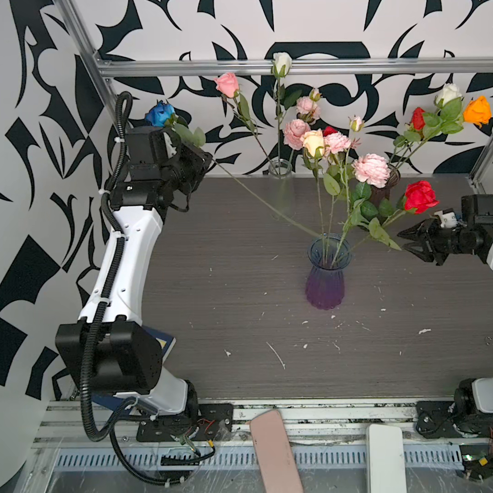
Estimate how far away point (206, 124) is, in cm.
113.0
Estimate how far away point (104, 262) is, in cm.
47.4
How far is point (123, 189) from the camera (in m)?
0.550
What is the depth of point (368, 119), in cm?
112.5
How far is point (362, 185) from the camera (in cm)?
72.0
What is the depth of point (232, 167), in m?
1.253
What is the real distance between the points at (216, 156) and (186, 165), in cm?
55.5
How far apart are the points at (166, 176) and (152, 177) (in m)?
0.039
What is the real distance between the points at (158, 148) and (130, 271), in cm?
23.0
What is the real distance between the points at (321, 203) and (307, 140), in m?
0.144
